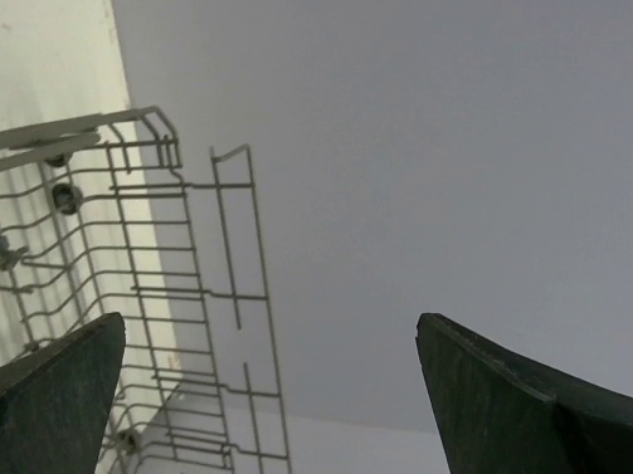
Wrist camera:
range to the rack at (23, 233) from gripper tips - 0.425 meters.
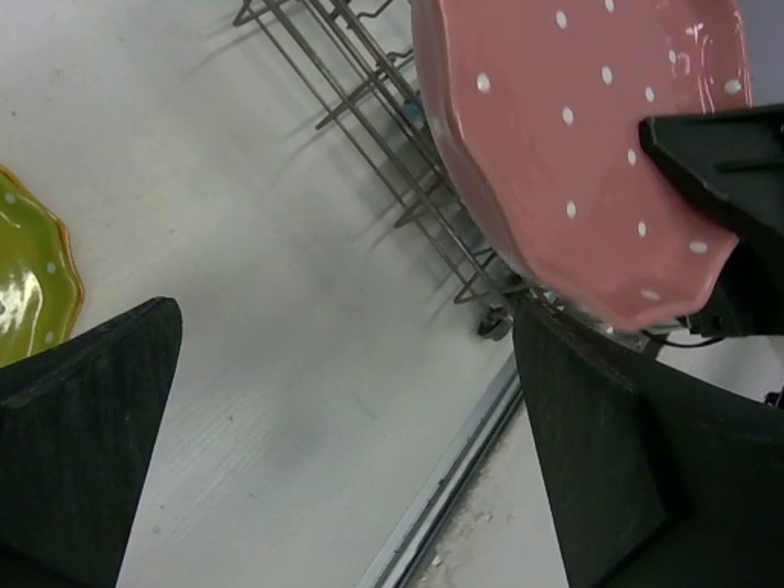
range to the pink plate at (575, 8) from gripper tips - 0.158 meters.
